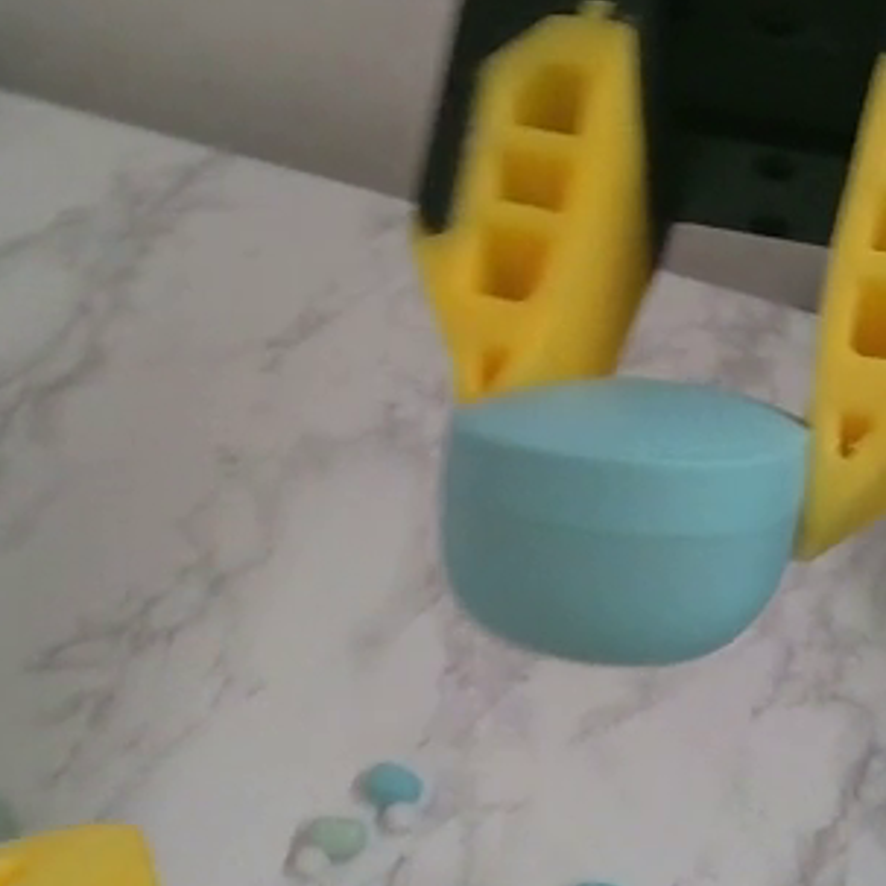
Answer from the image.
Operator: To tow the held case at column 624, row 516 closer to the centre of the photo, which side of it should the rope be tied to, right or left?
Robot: Left.
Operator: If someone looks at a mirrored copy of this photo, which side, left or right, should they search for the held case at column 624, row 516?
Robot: Left.
